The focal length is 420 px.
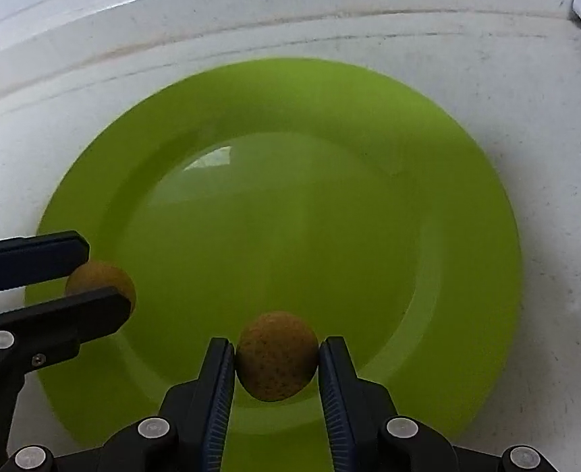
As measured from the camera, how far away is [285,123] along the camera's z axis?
21.0 cm

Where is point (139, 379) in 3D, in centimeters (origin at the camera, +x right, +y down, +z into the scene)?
(-6.1, 5.8, 15.3)

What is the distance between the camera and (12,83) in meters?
0.28

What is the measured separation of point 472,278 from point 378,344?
0.05 m

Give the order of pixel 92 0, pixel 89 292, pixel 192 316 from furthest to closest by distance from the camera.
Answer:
pixel 92 0, pixel 192 316, pixel 89 292

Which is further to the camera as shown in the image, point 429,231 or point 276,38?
point 276,38

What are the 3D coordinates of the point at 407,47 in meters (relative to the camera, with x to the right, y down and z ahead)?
(0.078, -0.124, 0.246)

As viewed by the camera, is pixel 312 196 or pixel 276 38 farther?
pixel 276 38

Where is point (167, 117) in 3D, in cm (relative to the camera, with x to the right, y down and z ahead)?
(-6.6, -6.4, 21.2)

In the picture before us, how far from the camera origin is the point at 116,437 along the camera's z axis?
71 millimetres

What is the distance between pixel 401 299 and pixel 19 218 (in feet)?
0.71

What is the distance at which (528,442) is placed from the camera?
13.2cm

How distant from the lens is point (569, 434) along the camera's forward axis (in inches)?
5.09

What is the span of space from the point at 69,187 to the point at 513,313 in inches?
8.38

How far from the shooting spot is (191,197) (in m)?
0.20

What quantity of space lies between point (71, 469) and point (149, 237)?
136 millimetres

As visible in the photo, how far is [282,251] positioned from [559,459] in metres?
0.15

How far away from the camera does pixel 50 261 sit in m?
0.14

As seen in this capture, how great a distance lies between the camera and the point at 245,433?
13.9 cm

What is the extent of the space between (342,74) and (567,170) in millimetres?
135

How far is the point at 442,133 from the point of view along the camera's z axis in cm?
18.3

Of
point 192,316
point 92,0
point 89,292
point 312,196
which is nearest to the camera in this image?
point 89,292

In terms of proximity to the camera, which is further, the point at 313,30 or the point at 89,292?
the point at 313,30
